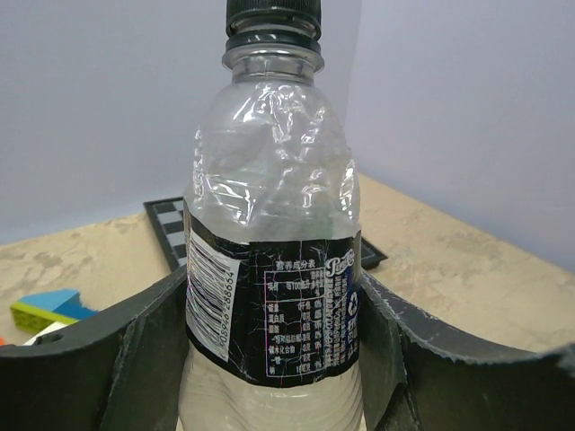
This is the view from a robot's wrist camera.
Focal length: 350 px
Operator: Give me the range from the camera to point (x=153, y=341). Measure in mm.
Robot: I'd estimate 97 millimetres.
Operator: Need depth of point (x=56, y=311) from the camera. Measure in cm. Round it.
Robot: I'd say 39 centimetres.
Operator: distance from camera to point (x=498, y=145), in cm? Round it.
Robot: Depth: 67 centimetres.
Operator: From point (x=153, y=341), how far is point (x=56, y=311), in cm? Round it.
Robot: I'd say 37 centimetres.
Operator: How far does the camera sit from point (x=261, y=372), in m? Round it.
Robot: Close to 0.09 metres.
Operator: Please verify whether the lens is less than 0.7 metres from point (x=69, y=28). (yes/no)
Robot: Yes
